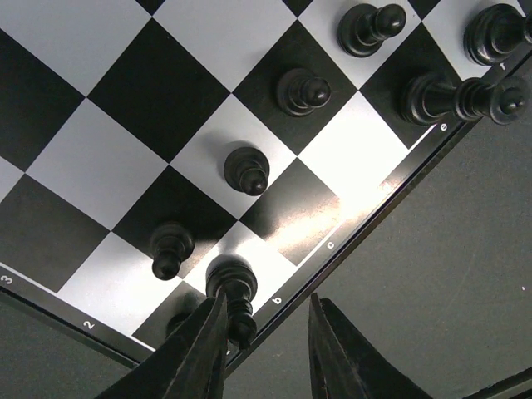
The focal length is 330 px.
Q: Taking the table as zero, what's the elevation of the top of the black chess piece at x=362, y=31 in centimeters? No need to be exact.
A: Measured up from the table, the highest point of the black chess piece at x=362, y=31 is at 4 cm.
